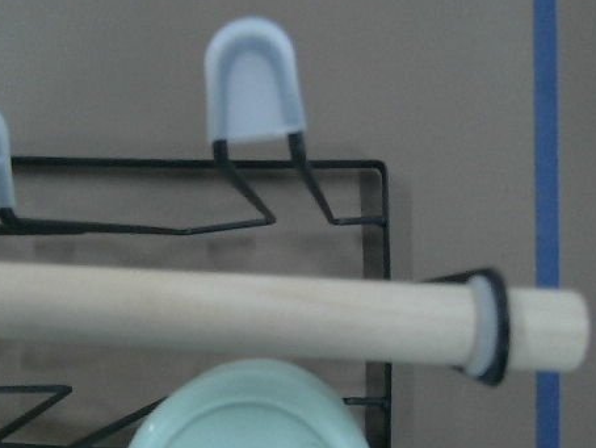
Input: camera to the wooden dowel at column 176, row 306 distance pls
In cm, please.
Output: 10.9 centimetres
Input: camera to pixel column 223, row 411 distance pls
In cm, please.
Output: 12.9 centimetres
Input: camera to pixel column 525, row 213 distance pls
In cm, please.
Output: 28.7 centimetres
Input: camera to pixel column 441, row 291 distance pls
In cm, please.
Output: 11.3 centimetres
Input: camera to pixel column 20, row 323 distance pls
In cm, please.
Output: 11.1 centimetres
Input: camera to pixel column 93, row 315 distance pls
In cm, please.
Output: 10.9 centimetres
